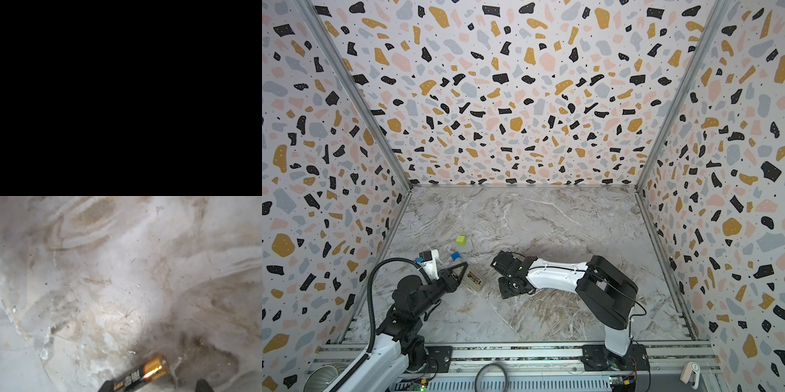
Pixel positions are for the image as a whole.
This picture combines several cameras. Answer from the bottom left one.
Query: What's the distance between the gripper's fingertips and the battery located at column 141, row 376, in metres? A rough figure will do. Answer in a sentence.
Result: Measured at the fingertips, my distance to the battery located at column 141, row 376 is 0.01 metres.
